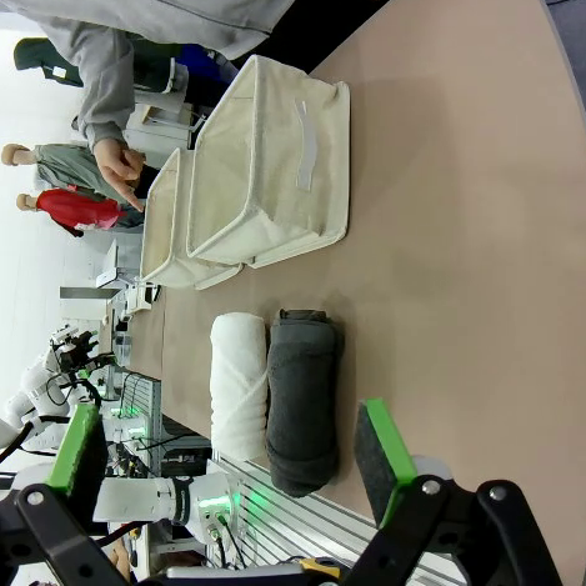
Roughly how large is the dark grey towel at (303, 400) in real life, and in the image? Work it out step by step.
Physical size ~ 21.1 cm
Edges: (300, 495), (306, 310)
Apparent size = sqrt((306 - 300)**2 + (495 - 310)**2) = 185 px
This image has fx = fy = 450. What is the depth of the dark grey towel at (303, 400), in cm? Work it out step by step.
Distance from the camera = focal length * physical size / apparent size = 450 * 21.1 / 185 = 51.3 cm
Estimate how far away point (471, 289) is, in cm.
34.8
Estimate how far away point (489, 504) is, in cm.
8.9
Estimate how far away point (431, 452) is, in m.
0.365
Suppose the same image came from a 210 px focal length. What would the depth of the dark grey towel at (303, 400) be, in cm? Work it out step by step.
Distance from the camera = focal length * physical size / apparent size = 210 * 21.1 / 185 = 24.0 cm
